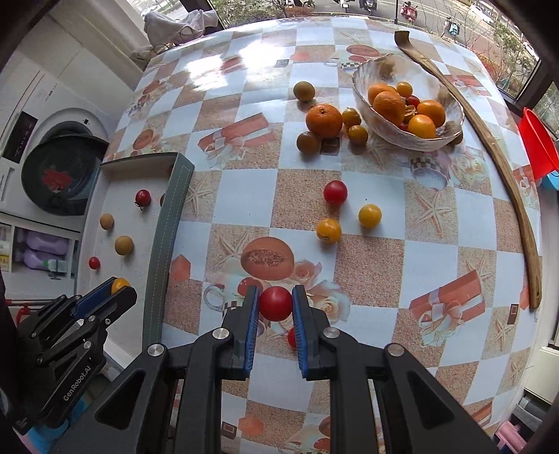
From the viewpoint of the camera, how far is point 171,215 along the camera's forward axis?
223 millimetres

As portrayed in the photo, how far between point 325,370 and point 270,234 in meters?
0.15

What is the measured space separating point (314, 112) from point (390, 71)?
0.437 feet

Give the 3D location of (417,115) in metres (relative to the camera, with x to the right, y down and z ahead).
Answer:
(0.148, -0.127, 0.158)

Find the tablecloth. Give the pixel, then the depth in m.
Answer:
(384, 265), 0.178 m

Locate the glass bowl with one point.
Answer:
(450,134)

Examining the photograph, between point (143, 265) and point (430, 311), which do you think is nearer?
point (430, 311)

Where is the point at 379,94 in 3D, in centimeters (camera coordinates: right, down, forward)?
(9.7, -13.2, 14.7)

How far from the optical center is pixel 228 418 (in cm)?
18.5

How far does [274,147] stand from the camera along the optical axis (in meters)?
0.22

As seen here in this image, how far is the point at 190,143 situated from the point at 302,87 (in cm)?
16.3

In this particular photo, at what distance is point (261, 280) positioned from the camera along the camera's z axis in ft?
0.67

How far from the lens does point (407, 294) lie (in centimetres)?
16.7

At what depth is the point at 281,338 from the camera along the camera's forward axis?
0.627 ft

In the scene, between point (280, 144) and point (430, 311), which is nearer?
point (430, 311)

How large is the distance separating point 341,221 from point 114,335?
35.8cm

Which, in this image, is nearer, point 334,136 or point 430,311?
point 430,311

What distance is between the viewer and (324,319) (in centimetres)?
9.3

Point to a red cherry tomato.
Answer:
(275,303)

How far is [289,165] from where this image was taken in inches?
8.52
